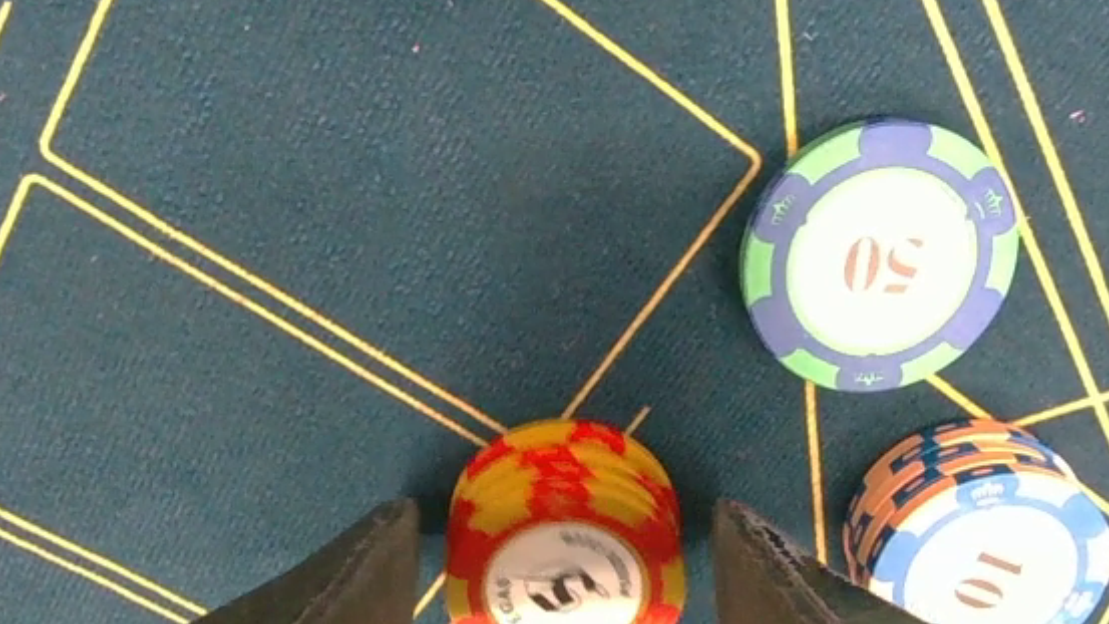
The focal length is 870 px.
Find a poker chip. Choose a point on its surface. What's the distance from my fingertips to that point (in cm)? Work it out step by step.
Where the fingertips would meet: at (560, 569), depth: about 14.8 cm
Poker chip: at (877, 253), depth: about 12.5 cm
Ahead = object depth - fingertip depth = 12.5 - 14.8 = -2.3 cm
Right of the fingertips: about 4.6 cm
Down from the fingertips: about -4.9 cm
Distance = sqrt(ahead^2 + right^2 + down^2) = sqrt((-2.3)^2 + 4.6^2 + (-4.9)^2) = 7.1 cm
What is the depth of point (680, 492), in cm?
15.2
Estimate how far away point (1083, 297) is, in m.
0.139
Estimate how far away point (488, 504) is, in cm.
14.0
